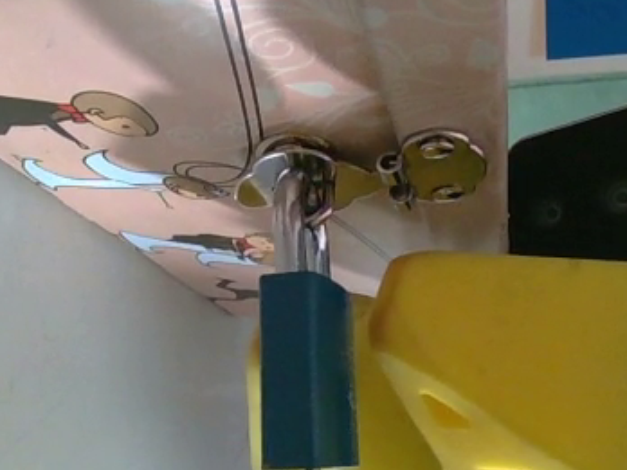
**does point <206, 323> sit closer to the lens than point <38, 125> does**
no

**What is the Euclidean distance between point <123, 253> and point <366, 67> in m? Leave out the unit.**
0.100

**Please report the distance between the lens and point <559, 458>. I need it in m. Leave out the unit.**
0.078

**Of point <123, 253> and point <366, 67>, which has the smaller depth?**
point <366, 67>

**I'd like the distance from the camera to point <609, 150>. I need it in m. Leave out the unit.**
0.167

